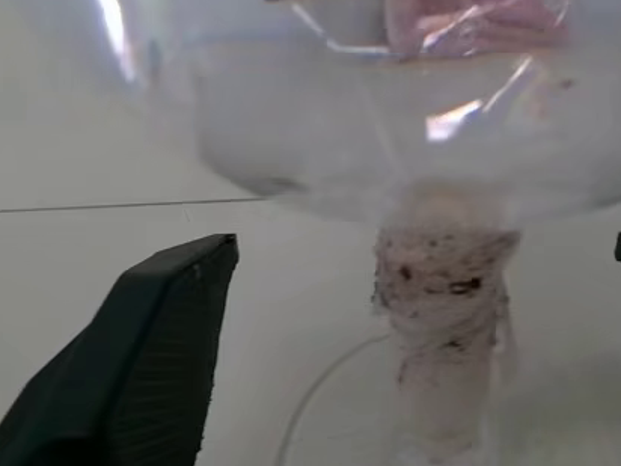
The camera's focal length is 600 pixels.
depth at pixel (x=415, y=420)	12.6 centimetres
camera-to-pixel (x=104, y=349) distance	6.7 centimetres
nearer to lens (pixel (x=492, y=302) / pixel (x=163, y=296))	Pixel (x=163, y=296)
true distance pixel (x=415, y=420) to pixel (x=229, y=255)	5.8 centimetres
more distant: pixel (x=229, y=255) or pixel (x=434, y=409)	Pixel (x=434, y=409)
